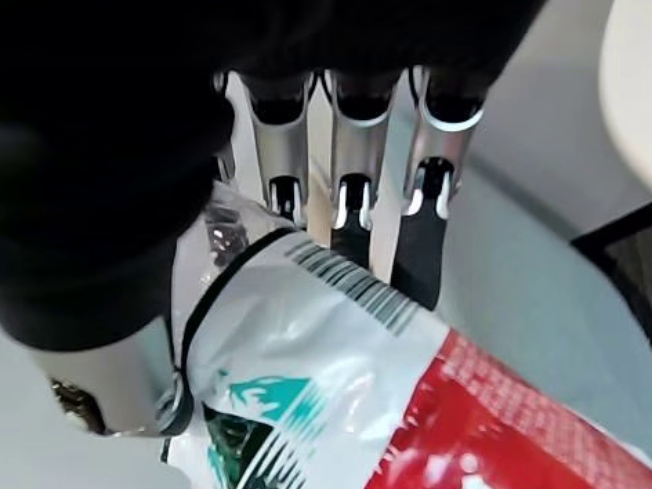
* **the surface at x=351, y=119 to the surface at x=358, y=163 straight line (inches):** 1
* **farther one between the surface at x=188, y=314 and the surface at x=358, y=163:** surface at x=358, y=163
* **the surface at x=245, y=220 vs the surface at x=270, y=72 nearer camera:** surface at x=270, y=72
* **the surface at x=351, y=119 distance from lens (inches):** 5
* **the surface at x=156, y=388 depth (from camera) (inches):** 3
* **Euclidean the surface at x=188, y=314–the surface at x=270, y=72 (inches):** 2
* **sensor-to-surface at x=199, y=228 distance (inches):** 4
